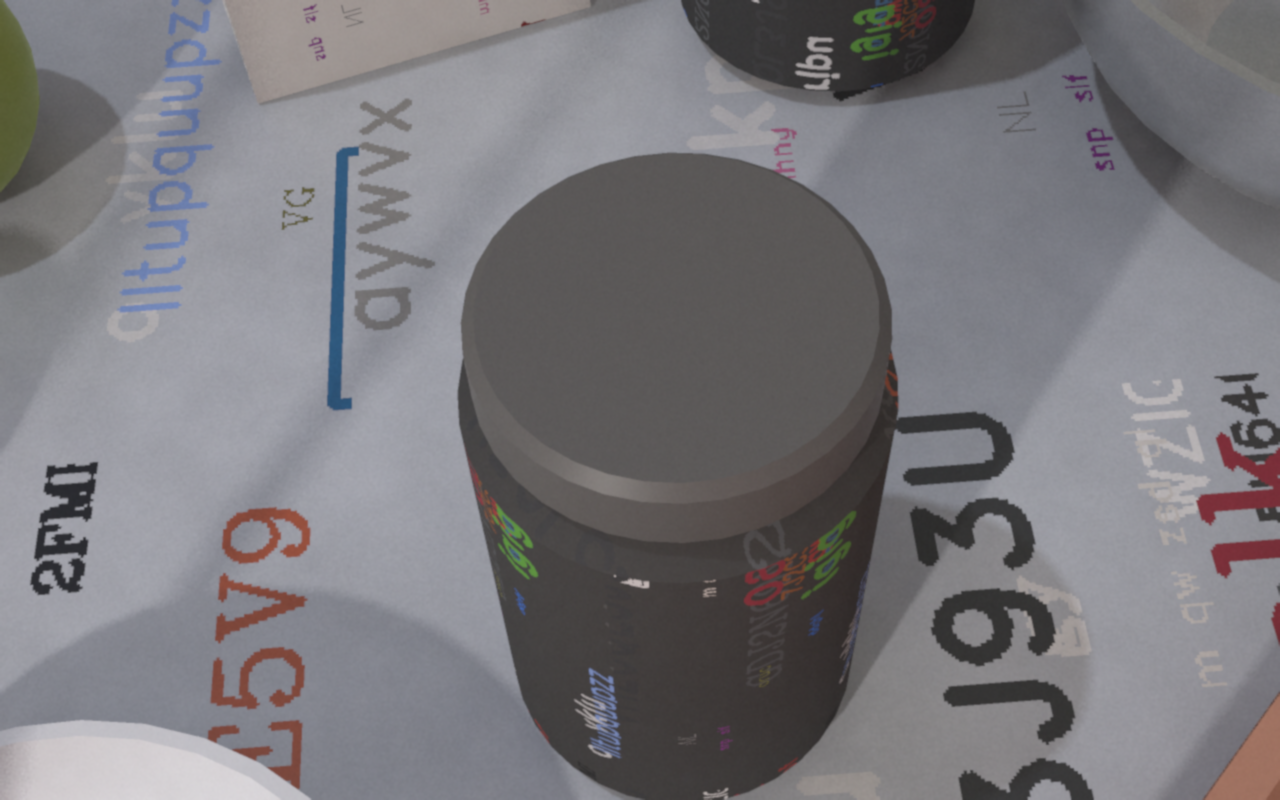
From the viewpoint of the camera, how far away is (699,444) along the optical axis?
0.22m

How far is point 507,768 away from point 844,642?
0.250 feet

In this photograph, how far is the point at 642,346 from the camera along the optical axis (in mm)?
232

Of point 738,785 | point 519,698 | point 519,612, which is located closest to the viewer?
point 519,612

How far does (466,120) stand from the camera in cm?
41.4

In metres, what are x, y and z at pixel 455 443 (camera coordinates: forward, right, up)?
(0.363, -0.040, -0.009)

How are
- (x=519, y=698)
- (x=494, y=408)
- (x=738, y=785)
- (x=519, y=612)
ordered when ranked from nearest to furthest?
(x=494, y=408)
(x=519, y=612)
(x=738, y=785)
(x=519, y=698)

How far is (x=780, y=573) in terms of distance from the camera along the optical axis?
23.9cm

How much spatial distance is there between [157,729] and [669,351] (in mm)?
130

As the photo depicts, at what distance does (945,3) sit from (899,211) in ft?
0.17

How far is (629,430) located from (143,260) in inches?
8.18

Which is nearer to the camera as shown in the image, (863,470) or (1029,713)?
(863,470)

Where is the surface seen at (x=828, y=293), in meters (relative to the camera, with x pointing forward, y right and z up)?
(0.236, 0.027, 0.015)

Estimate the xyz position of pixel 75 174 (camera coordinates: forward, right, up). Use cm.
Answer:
(40.8, -13.9, 5.5)

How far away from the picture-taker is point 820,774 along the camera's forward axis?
0.32 metres

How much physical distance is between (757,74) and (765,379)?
0.20 metres

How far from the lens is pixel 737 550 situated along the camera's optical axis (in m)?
0.23

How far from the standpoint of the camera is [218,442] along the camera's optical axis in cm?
36.5

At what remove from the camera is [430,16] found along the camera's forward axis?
41.6cm

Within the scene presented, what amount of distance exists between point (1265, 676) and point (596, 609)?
6.09 inches

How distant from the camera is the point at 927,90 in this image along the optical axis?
0.41 meters

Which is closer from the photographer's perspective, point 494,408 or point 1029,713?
point 494,408

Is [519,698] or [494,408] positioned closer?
[494,408]
